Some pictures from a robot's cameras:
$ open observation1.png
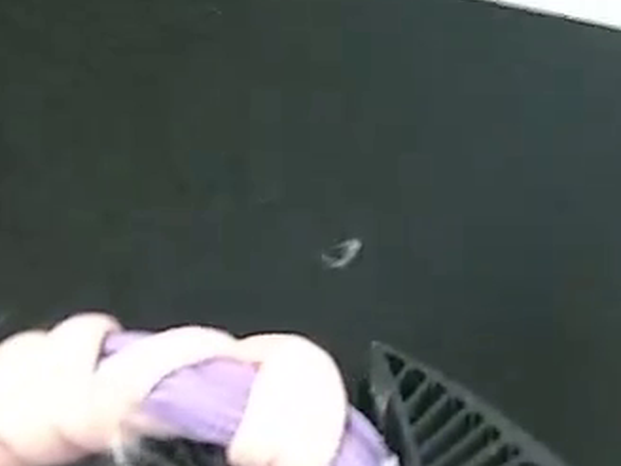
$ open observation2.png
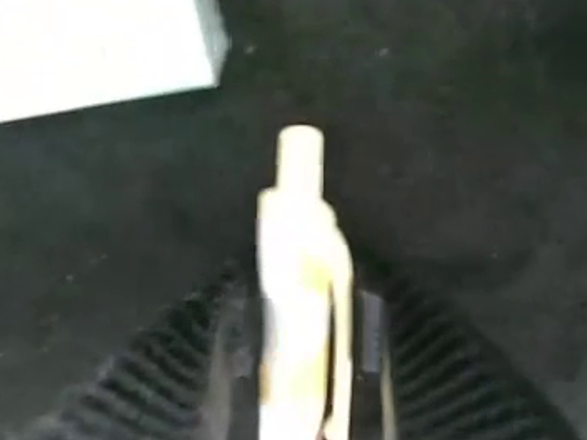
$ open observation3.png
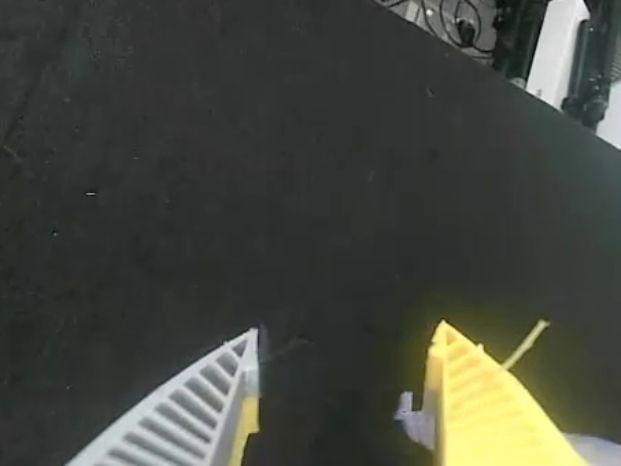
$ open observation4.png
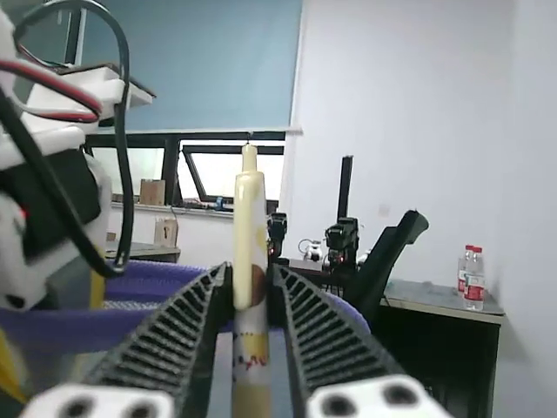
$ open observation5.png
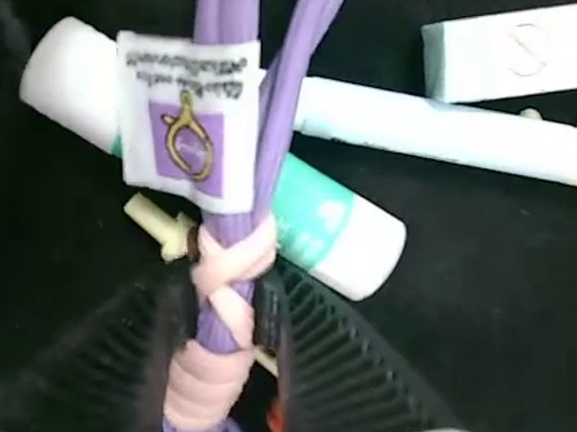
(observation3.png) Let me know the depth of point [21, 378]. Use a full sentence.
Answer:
From where the picture was taken, point [21, 378] is about 29.6 cm away.
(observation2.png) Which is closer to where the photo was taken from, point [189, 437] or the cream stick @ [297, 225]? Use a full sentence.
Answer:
Looking at point [189, 437] and the cream stick @ [297, 225], the camera sits closer to point [189, 437].
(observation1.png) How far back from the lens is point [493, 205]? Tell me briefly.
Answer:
Point [493, 205] is at a depth of 43.6 cm.
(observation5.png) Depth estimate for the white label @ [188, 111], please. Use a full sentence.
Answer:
Seen from the camera, the white label @ [188, 111] lies at a depth of 10.6 cm.
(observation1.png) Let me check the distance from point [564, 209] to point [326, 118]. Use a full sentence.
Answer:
Point [326, 118] lies at a distance from point [564, 209] of about 13.8 cm.
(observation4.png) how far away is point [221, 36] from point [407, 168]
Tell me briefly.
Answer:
The estimated distance from point [221, 36] to point [407, 168] is 125.5 cm.
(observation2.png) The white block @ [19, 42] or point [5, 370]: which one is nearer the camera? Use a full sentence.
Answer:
Measured from the camera, the closer of the white block @ [19, 42] and point [5, 370] is the white block @ [19, 42].
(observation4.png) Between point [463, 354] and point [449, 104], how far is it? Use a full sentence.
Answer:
The real-world distance between point [449, 104] and point [463, 354] is approximately 103.1 cm.
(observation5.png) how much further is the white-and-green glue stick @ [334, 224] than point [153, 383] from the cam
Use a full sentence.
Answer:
From the viewpoint, the white-and-green glue stick @ [334, 224] is farther than point [153, 383] by approximately 4.3 cm.
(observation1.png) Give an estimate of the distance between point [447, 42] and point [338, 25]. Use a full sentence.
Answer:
Taking depth into account, point [447, 42] and point [338, 25] are 6.5 cm apart.
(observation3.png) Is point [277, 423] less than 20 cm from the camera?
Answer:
no
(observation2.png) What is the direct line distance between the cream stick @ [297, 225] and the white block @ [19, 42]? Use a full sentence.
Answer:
In the real scene, the cream stick @ [297, 225] and the white block @ [19, 42] are separated by 4.7 cm, point to point.
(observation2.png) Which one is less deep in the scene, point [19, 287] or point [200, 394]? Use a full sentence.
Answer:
In the depth comparison of point [19, 287] and point [200, 394], the closer one is point [200, 394].
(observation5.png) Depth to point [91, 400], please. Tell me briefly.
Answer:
Along the camera's viewing axis, point [91, 400] is 8.7 cm out.
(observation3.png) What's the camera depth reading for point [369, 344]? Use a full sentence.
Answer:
The estimated depth of point [369, 344] from the camera is 35.1 cm.
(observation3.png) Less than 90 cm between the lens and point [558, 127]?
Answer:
yes
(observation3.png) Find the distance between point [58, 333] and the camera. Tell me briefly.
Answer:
Point [58, 333] sits 30.5 cm from the camera.
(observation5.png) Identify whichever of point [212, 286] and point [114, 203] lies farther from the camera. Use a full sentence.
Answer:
Comparing point [114, 203] and point [212, 286], the more distant object is point [114, 203].
